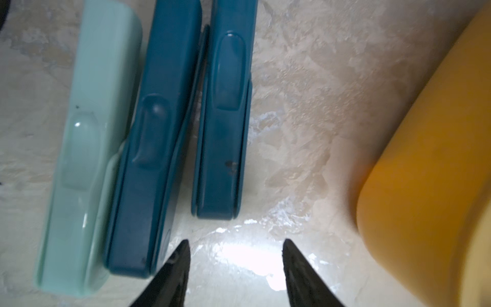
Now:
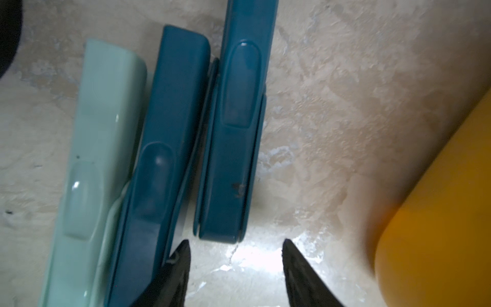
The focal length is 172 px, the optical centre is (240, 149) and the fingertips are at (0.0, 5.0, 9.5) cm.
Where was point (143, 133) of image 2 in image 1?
[141, 86]
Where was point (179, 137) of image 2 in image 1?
[175, 90]
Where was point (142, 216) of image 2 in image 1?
[142, 164]
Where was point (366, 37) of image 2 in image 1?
[340, 13]
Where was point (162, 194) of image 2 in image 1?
[161, 142]
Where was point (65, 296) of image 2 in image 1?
[63, 252]
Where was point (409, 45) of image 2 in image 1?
[377, 21]
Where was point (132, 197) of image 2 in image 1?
[132, 145]
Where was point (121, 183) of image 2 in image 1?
[119, 140]
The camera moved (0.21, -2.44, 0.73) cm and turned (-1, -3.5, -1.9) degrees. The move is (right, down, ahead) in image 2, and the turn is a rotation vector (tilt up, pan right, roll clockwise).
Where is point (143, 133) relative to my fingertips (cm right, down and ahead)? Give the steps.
In image 1: (141, 86)
Lens distortion: small
With the camera's turn undone = (141, 86) rotated by (1, 3.5, 1.9) degrees = (156, 82)
Shift in y = 82 - 133 = -51 px
Pixels from centre = 82 - 149 = -67 px
Depth = (focal length * move down - pixels from centre * move ahead) / shift = (172 * (-2.44) - (-67) * 0.73) / (-51) = (-419.68 - (-48.91)) / (-51) = -370.77 / (-51) = 7.3 cm
Right of the camera = (x - centre x) * depth / focal length = (143 - 240) * 7.3 / 172 = -4.1 cm
Down from the camera = (y - centre y) * depth / focal length = (133 - 149) * 7.3 / 172 = -0.7 cm
Offset = (right, down, depth) - fingertips = (-4.1, -0.7, 7.3) - (0.0, 5.0, 9.5) = (-4.1, -5.7, -2.2) cm
Between the fingers? no
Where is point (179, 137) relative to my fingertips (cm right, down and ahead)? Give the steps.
In image 1: (175, 90)
Lens distortion: small
With the camera's turn undone = (175, 90) rotated by (1, 3.5, 1.9) degrees = (188, 86)
Shift in y = 86 - 137 = -51 px
Pixels from centre = 86 - 149 = -63 px
Depth = (focal length * move down - pixels from centre * move ahead) / shift = (172 * (-2.44) - (-63) * 0.73) / (-51) = (-419.68 - (-45.99)) / (-51) = -373.69 / (-51) = 7.3 cm
Right of the camera = (x - centre x) * depth / focal length = (179 - 240) * 7.3 / 172 = -2.6 cm
Down from the camera = (y - centre y) * depth / focal length = (137 - 149) * 7.3 / 172 = -0.5 cm
Offset = (right, down, depth) - fingertips = (-2.6, -0.5, 7.3) - (0.0, 5.0, 9.5) = (-2.6, -5.5, -2.2) cm
Between the fingers? no
